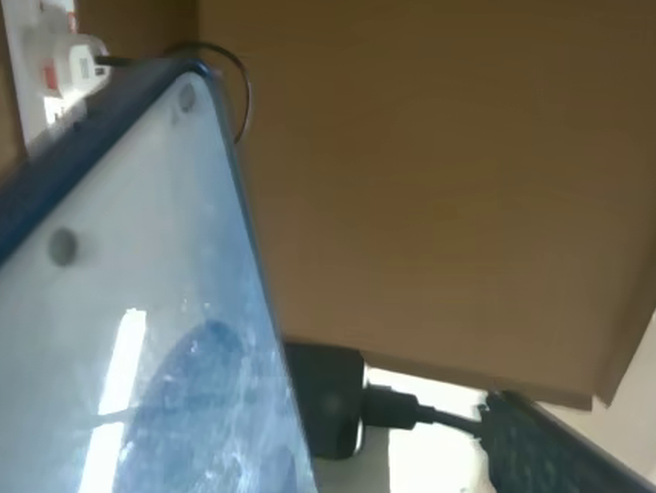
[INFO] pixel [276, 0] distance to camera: 723 millimeters
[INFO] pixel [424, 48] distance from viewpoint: 710 millimeters
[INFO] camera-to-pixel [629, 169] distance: 734 millimeters
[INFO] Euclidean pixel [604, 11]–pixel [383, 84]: 313 millimeters
